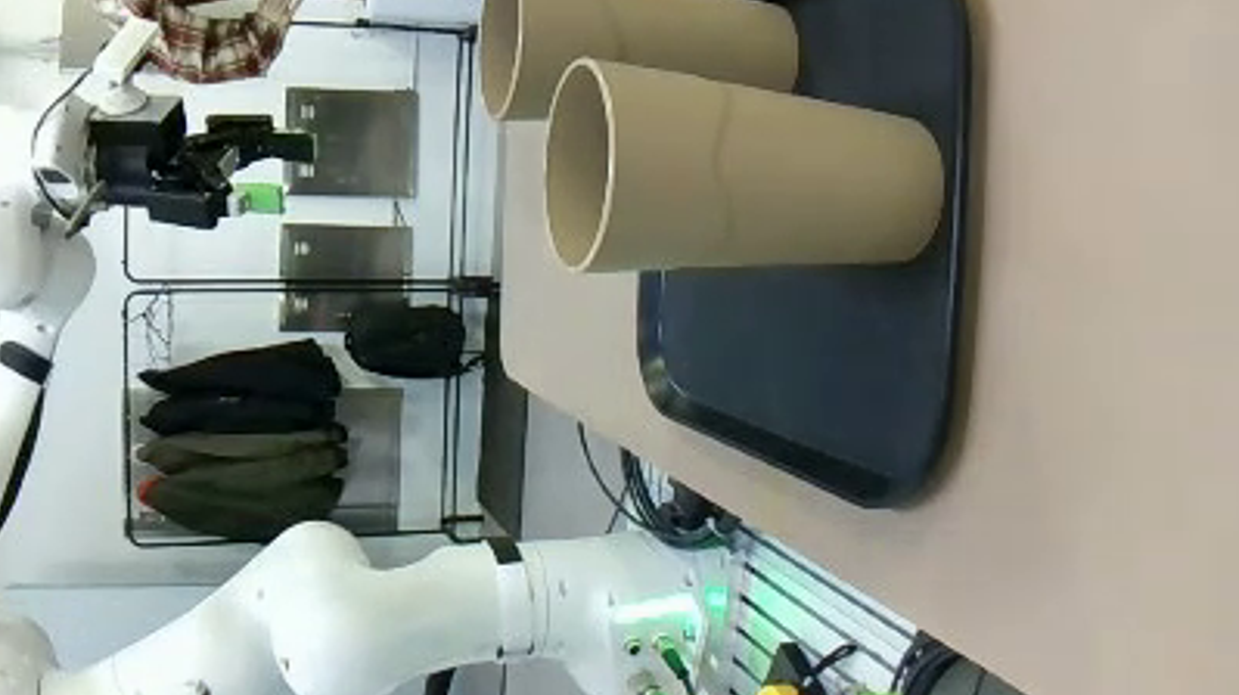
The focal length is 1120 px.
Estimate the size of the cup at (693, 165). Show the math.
Actual size ≈ 17.2 cm
Edges: (548, 165), (942, 165)
Size in the image = 942 − 548 = 394 px
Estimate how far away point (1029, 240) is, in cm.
40.3
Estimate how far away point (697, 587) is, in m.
0.975
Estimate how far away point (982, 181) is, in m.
0.430
